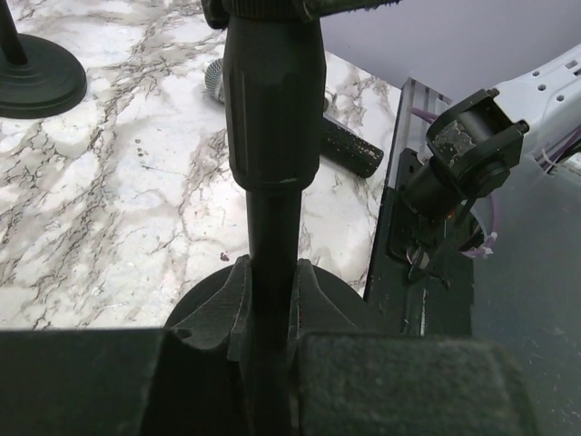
Where along the depth axis is the spot at pixel <350, 244>, counting from the camera?
Somewhere near 15 inches.
What distance is there between the spot at pixel <415, 70> and the spot at pixel <98, 260>?
Just about 23 inches.
Looking at this photo, what's the depth of the spot at pixel <415, 70>?
It's roughly 25 inches from the lens.
